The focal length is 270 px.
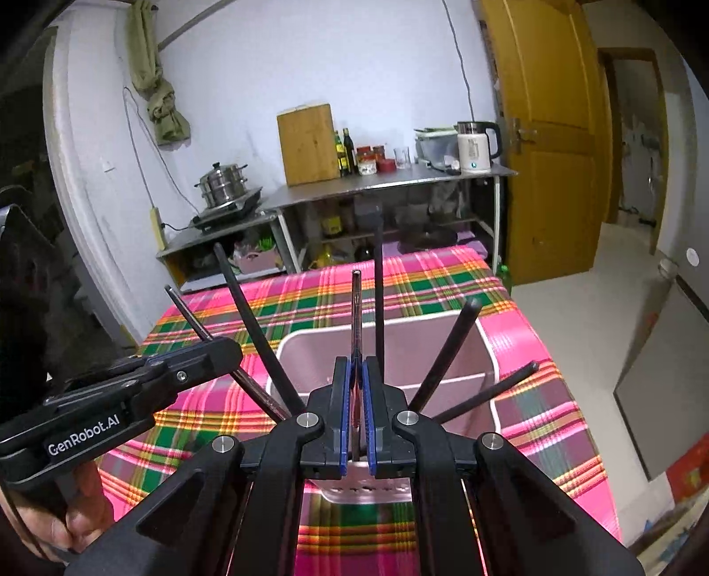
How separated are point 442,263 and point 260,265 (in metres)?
0.98

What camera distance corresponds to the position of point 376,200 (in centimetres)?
143.3

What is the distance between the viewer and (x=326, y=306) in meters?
0.47

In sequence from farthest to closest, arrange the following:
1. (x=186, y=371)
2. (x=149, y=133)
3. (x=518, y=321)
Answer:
(x=149, y=133) → (x=518, y=321) → (x=186, y=371)

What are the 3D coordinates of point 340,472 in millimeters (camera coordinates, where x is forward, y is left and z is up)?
(65, 3, -49)

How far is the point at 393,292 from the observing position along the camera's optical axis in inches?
18.51

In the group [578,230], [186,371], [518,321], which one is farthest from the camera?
[578,230]

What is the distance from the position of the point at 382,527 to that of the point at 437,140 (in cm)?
142.8

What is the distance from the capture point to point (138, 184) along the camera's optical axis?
40.11 inches

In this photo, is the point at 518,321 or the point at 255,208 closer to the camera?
the point at 518,321

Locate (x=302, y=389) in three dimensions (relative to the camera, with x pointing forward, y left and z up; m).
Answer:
(0.223, 0.043, -0.079)

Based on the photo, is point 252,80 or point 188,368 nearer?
point 188,368

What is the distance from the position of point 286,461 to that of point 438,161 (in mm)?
1447

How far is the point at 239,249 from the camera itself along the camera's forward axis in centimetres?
128.3

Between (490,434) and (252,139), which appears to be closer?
(490,434)

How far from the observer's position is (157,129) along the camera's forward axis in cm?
108.8

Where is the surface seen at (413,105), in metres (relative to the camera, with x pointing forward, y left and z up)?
(1.218, -0.341, 1.073)

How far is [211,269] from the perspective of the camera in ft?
4.49

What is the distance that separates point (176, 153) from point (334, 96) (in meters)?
1.06

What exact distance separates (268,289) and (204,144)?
1408 mm

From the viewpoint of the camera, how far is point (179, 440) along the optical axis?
0.28 metres

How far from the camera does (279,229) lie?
1.19m

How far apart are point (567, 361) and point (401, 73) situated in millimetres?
1709
